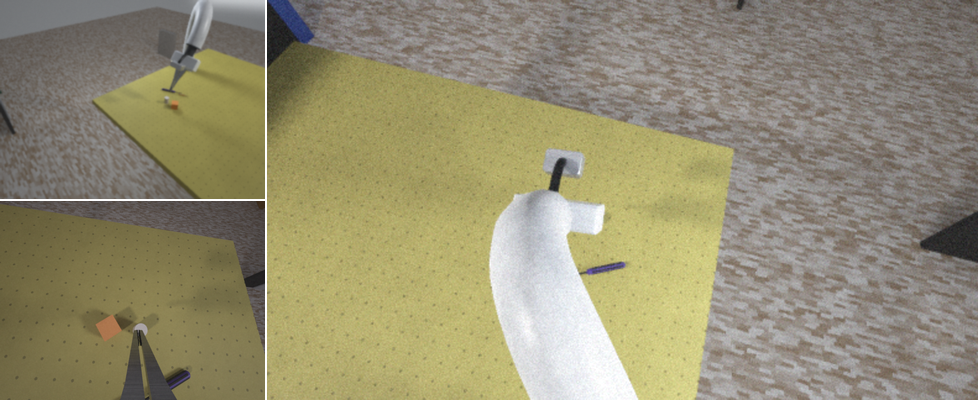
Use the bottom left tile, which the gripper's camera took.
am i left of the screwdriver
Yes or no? yes
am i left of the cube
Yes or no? no
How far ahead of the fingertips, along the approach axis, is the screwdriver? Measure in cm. 1.6
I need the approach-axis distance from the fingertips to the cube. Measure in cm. 3.8
